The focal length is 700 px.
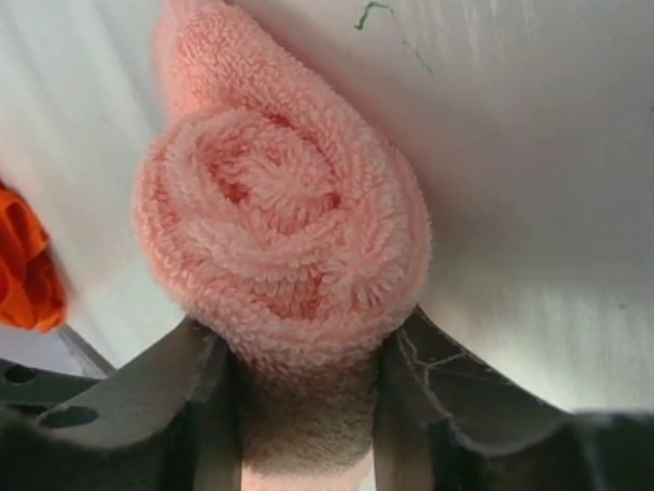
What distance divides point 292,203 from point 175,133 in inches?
1.04

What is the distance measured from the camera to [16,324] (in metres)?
0.527

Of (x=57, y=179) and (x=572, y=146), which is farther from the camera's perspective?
(x=57, y=179)

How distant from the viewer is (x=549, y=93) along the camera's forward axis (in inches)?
3.95

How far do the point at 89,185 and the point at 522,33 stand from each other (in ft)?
0.878

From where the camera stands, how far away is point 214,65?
0.136 meters

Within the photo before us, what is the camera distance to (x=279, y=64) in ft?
0.437

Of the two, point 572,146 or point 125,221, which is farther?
point 125,221

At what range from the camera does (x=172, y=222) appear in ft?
0.392

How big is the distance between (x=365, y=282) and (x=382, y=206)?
0.57 inches

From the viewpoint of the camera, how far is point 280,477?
0.131 metres

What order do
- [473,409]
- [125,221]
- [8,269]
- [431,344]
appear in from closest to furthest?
[473,409], [431,344], [125,221], [8,269]

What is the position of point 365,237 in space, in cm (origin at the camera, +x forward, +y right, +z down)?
(11.6, 0.6, -0.1)

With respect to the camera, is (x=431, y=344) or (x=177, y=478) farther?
(x=431, y=344)

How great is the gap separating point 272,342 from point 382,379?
0.058ft

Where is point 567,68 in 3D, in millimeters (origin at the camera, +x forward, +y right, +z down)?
(96, 33, -24)

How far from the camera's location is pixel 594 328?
121 millimetres

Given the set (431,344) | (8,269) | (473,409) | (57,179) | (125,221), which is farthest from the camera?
(8,269)

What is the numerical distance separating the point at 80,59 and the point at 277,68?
13.8cm

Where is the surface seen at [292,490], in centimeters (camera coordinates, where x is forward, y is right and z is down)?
(13.5, -0.7, 4.6)

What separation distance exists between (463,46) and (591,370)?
63 millimetres

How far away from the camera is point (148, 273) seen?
33.3 centimetres

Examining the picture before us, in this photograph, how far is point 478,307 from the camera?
144mm
